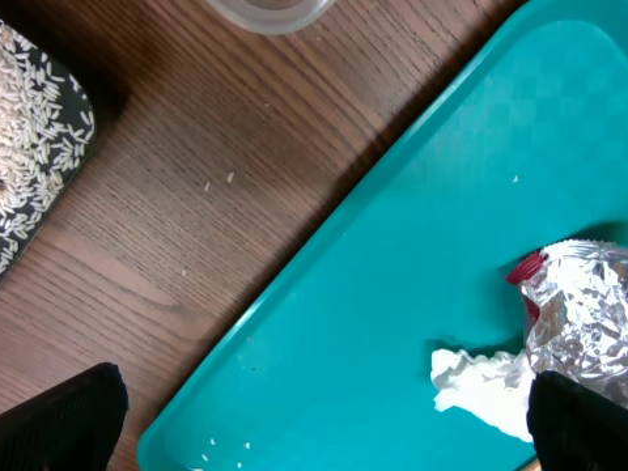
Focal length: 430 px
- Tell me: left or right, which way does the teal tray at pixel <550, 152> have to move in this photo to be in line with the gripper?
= left
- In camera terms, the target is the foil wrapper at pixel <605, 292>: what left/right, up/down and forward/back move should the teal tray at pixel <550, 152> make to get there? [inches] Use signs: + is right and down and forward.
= +1.3, +3.0, +0.1
